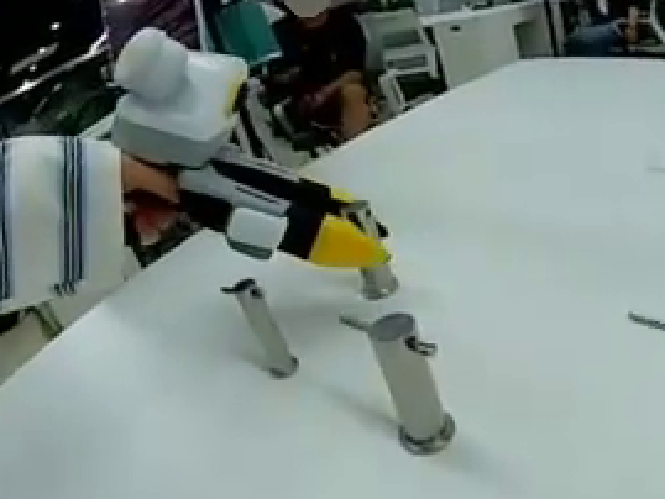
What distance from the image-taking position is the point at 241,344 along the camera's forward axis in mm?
358

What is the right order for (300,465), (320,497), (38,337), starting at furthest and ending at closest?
(38,337) → (300,465) → (320,497)

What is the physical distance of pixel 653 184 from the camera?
38.1 centimetres

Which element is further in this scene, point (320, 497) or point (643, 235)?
point (643, 235)

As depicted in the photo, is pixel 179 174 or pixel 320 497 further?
pixel 179 174

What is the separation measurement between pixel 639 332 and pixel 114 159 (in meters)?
0.31

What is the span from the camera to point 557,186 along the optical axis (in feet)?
1.40

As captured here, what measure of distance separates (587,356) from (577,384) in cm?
2.1

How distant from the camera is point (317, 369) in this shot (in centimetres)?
30.4

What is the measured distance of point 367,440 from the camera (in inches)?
9.41

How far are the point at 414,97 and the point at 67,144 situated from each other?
3540 millimetres

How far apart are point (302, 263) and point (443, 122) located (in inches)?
15.19

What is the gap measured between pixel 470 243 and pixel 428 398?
194 millimetres

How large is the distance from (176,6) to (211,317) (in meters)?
0.46

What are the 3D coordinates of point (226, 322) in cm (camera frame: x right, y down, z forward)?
(-8.2, 5.4, 39.7)

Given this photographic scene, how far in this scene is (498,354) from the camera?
0.26m

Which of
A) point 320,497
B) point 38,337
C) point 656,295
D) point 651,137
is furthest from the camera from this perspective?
point 38,337

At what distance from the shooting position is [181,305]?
0.46 meters

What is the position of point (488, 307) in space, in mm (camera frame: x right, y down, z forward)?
(93, 33, 303)

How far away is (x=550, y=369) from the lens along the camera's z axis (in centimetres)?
24.0

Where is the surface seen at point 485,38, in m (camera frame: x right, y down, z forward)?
(0.967, -1.439, 3.188)

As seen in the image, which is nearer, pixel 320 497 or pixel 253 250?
pixel 320 497

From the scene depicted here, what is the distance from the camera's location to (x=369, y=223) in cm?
33.3
